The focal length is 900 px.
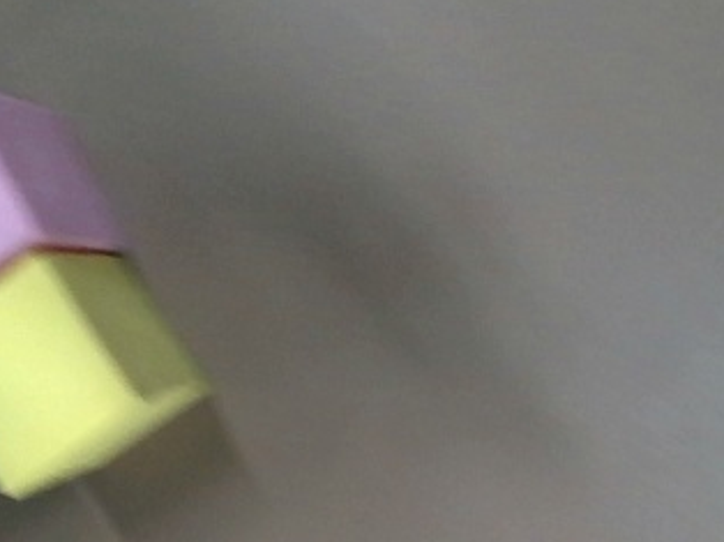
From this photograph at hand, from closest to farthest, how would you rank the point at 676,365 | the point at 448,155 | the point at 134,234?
the point at 676,365 → the point at 448,155 → the point at 134,234

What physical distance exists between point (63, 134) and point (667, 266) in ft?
0.803

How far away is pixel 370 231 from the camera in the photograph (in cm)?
35.3

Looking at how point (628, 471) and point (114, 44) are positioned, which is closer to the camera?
point (628, 471)

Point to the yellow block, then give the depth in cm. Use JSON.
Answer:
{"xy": [54, 372], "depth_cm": 31.4}

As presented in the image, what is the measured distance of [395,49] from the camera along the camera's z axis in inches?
13.89

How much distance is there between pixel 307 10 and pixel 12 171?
125 mm

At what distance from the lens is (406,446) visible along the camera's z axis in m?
0.347

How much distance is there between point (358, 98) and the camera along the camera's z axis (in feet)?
1.166

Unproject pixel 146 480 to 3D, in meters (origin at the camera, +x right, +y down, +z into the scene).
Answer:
(-0.088, 0.087, 0.370)

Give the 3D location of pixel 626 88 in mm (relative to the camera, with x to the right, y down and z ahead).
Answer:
(99, -68, 334)

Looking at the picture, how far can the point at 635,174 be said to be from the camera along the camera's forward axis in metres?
0.332

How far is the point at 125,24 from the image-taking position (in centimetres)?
37.7

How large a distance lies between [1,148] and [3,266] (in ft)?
0.136

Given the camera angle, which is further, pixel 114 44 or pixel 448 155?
pixel 114 44

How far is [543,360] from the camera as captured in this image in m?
0.337

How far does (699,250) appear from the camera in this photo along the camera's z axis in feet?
1.068

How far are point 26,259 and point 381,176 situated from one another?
0.429 ft
